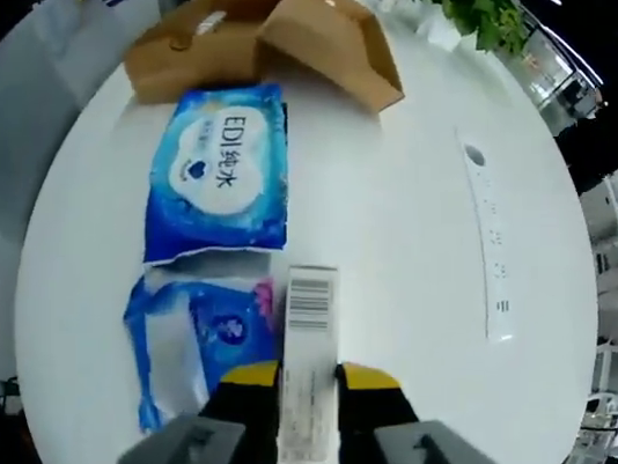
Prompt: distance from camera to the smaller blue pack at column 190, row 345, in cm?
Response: 10.0

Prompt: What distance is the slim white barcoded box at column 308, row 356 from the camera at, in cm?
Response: 10.7

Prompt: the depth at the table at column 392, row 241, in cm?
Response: 21.2

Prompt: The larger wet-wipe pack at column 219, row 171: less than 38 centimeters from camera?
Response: yes

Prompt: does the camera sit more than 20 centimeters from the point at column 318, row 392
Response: no

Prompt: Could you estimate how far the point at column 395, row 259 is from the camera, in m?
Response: 0.206

